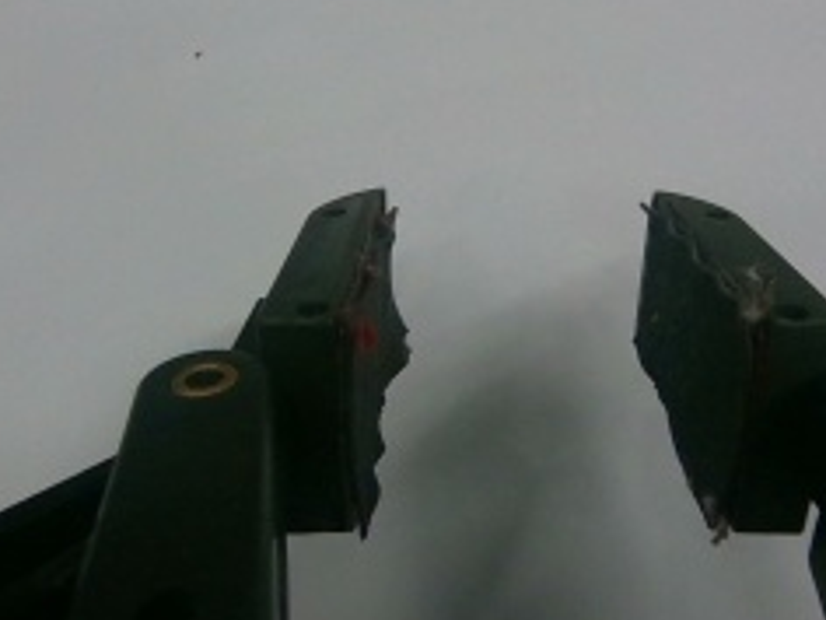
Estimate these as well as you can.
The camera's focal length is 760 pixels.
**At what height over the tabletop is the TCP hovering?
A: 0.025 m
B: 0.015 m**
A

